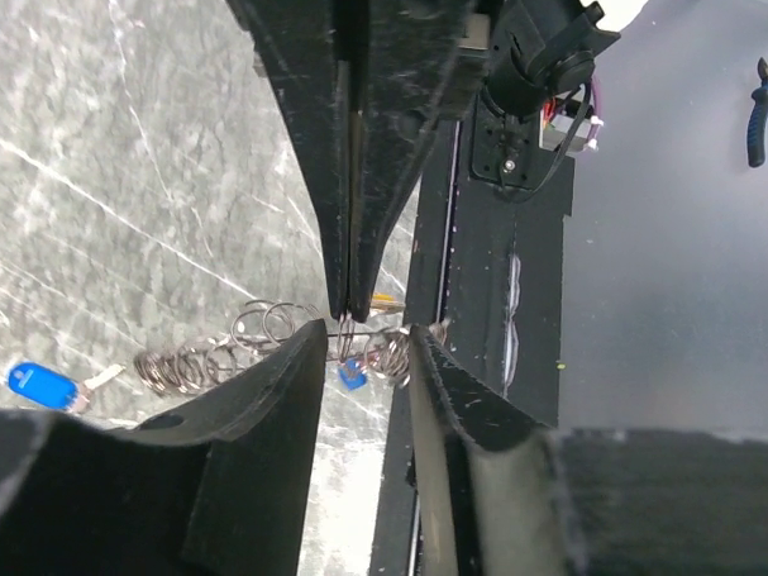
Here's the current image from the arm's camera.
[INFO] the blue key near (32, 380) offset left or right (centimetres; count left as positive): 25.4
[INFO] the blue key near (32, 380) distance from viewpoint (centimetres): 35.7
